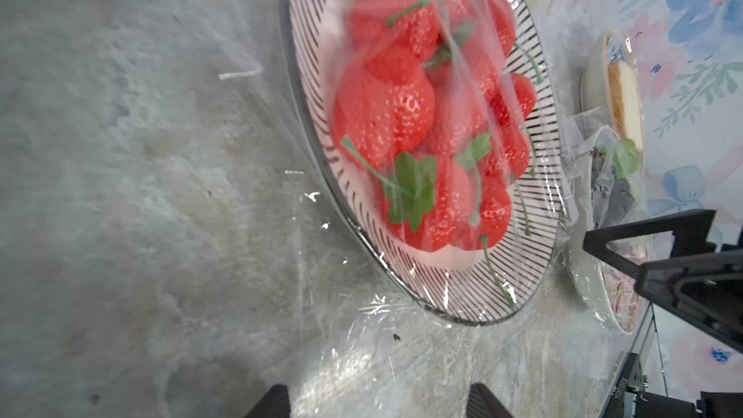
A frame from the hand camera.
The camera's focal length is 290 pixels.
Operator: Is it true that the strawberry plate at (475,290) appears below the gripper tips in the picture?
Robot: No.
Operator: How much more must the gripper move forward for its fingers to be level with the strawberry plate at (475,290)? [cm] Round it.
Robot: Approx. 6 cm.
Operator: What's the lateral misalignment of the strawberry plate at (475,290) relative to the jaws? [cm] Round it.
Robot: Right: 5 cm.
